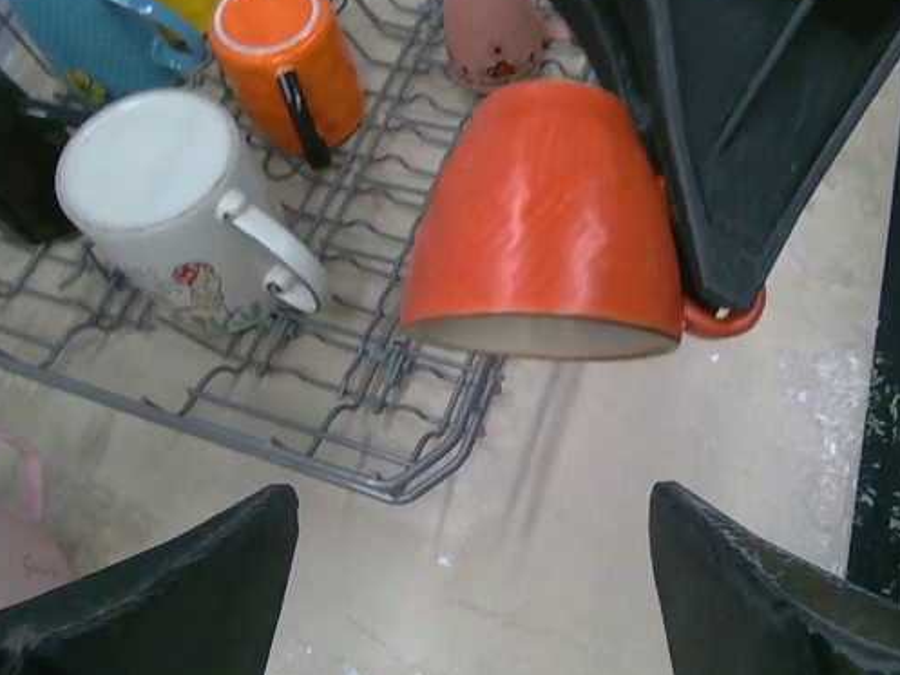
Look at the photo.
### Would the orange cup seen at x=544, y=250 take up less of the picture if it were relocated to the pink ceramic mug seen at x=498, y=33's position? Format: JSON
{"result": "yes"}

### If the gripper always grabs whichever remaining object is closest to the camera, would it grab the orange cup earlier than the pink ceramic mug? Format: JSON
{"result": "yes"}

